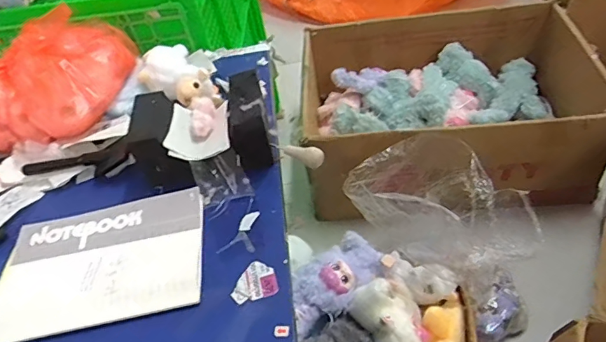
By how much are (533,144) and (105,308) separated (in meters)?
0.856

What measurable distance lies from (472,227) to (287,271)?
15.49 inches

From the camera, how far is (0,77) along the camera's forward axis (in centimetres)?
62.1

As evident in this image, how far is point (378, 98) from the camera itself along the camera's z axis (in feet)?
4.018

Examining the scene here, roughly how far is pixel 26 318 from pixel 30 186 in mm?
193

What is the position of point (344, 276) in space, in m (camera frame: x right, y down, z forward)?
(0.066, 0.163, 0.723)

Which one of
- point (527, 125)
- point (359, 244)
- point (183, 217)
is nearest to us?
point (183, 217)

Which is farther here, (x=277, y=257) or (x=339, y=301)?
(x=339, y=301)

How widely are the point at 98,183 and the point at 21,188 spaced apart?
0.096 metres

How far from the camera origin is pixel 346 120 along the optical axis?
46.10 inches

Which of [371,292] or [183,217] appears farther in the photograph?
[371,292]

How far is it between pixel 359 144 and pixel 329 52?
19.01 inches

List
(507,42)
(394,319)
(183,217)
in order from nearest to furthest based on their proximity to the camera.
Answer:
(183,217), (394,319), (507,42)

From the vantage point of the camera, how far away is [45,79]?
0.567 metres

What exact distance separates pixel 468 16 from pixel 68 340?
1.163 meters

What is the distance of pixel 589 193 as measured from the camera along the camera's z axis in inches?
41.38

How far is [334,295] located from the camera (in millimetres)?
707

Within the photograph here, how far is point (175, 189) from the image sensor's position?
545 millimetres

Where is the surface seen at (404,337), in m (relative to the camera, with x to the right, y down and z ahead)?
(0.142, 0.230, 0.642)

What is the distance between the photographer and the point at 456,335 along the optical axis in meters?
0.683

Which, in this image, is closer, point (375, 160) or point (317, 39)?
point (375, 160)

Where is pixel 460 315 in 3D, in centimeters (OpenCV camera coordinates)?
(24.5, 22.3, 71.0)

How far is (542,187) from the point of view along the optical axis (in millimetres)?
1034
